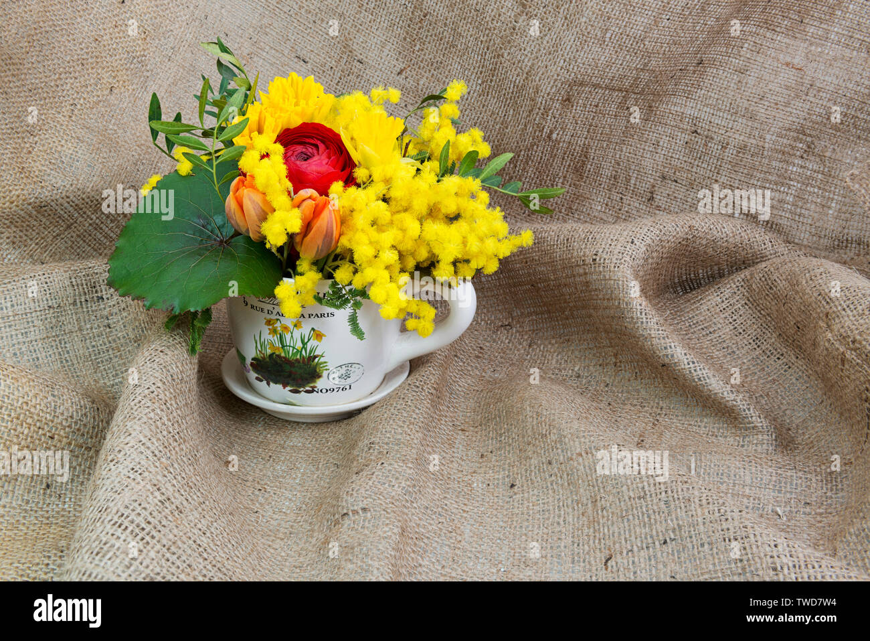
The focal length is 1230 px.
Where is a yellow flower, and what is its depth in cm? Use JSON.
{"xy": [286, 108], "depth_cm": 79.6}
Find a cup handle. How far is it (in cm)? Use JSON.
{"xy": [442, 327], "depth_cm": 85.0}
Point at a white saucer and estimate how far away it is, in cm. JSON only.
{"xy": [300, 410], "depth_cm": 84.6}
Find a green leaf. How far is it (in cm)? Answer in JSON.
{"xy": [189, 250], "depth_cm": 78.0}
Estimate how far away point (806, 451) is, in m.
0.83
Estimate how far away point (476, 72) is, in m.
1.05
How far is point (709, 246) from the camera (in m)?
0.96
